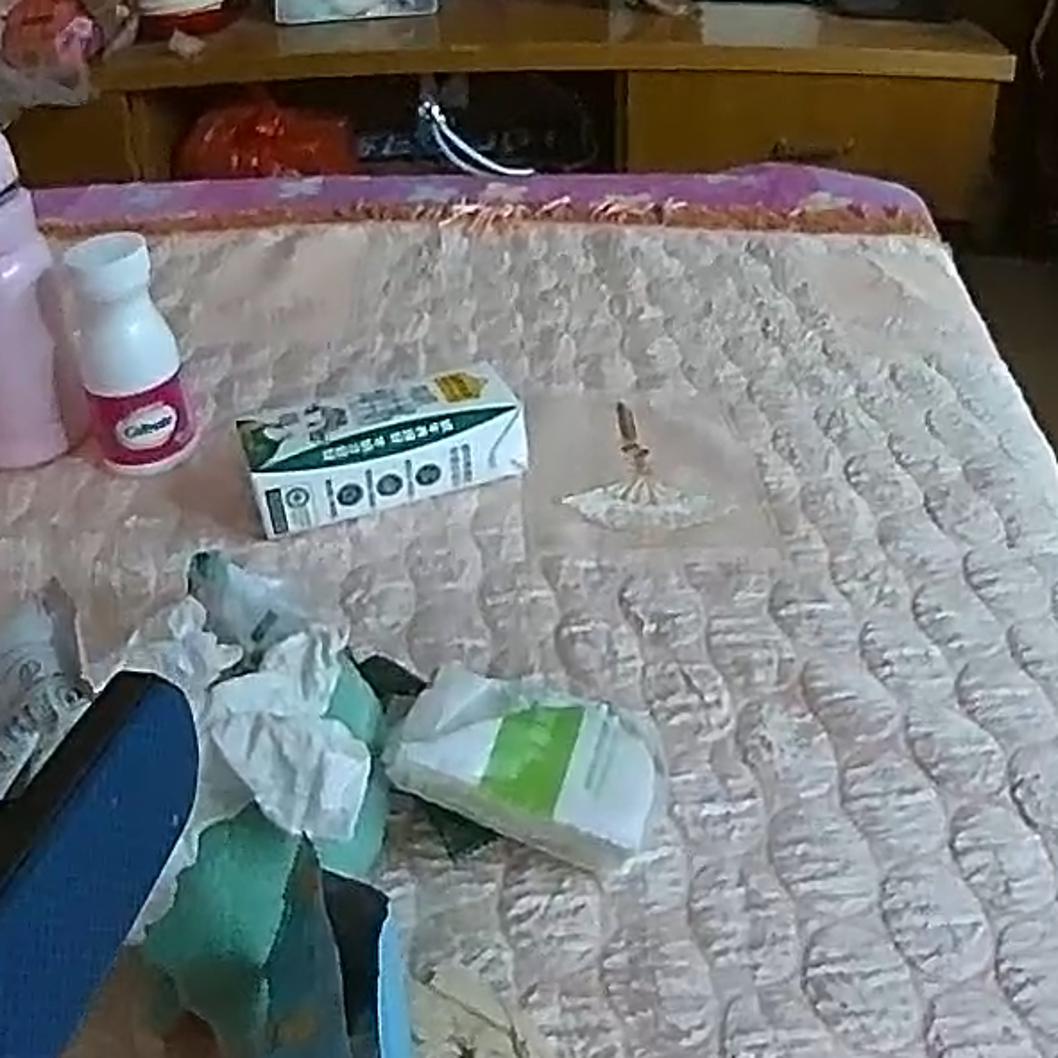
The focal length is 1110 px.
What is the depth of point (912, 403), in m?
0.547
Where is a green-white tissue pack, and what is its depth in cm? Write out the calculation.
Position in the image: (534, 758)
Endpoints: (404, 712), (659, 814)
Apparent span = sqrt((659 - 404)**2 + (814 - 712)**2) = 275 px
Physical span ~ 8.1 cm
Depth = focal length * physical span / apparent span = 1110 * 8.1 / 275 = 32.7 cm
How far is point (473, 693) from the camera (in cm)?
32.2
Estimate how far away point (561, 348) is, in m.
0.594
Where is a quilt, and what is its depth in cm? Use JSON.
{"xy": [903, 536], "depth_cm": 45.1}
